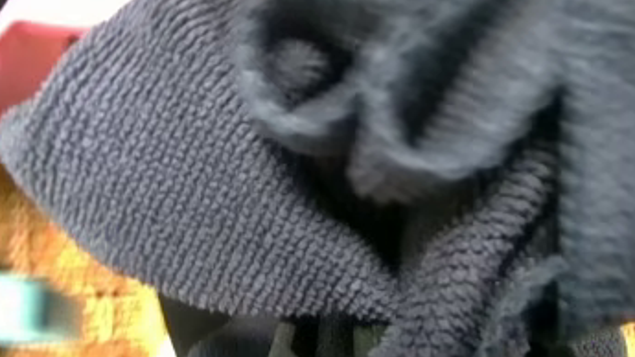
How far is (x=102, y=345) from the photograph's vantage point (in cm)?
19.5

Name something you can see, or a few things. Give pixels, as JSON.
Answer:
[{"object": "cloth", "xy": [505, 89]}]

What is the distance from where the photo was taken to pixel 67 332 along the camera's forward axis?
0.457 ft

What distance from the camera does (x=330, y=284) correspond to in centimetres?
8.7

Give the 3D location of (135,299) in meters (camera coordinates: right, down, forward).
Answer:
(-0.061, 0.041, 0.201)

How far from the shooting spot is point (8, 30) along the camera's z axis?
0.167m

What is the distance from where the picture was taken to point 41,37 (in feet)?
0.587

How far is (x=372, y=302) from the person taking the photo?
0.086m

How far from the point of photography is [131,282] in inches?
7.99

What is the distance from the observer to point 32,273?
198 millimetres
